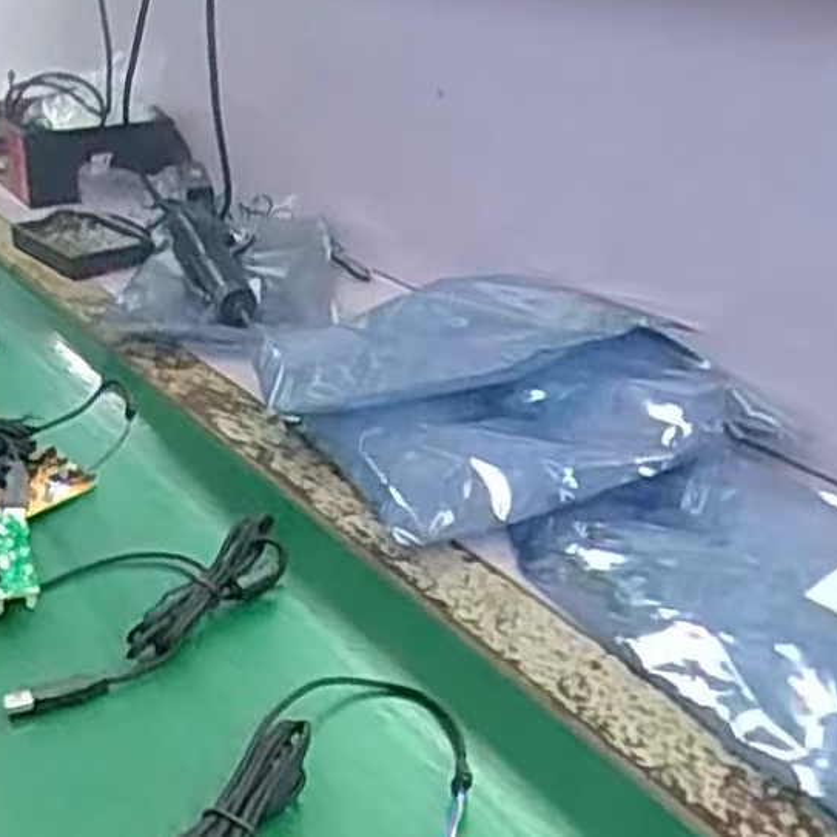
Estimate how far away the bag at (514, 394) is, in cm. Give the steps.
Edges: (254, 358), (778, 426)
Real size ~ 34.7 cm
Size in pixels = sqrt((778 - 254)**2 + (426 - 358)**2) = 528 px
Focal length ~ 1080 px
Distance from the camera = focal length * real size / size in pixels = 1080 * 34.7 / 528 = 71.0 cm
